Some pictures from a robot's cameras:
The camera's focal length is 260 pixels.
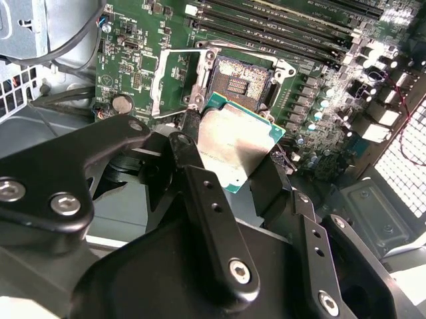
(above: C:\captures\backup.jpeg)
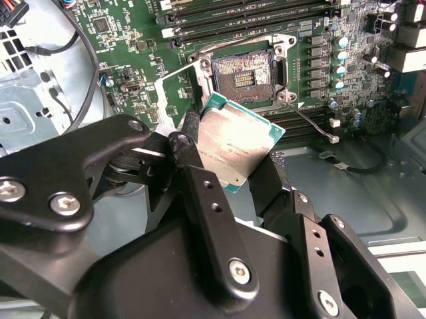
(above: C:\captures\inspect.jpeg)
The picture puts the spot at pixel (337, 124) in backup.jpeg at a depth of 12 inches.
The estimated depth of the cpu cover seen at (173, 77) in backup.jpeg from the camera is 11 inches.
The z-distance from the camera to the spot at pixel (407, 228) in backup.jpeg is 9 inches.
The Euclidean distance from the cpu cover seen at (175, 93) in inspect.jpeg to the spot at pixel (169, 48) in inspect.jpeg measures 2 inches.
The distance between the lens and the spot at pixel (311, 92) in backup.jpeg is 11 inches.
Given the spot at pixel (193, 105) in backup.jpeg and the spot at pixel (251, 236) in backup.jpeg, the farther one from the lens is the spot at pixel (193, 105) in backup.jpeg.
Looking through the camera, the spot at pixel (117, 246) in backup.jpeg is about 7 inches away.
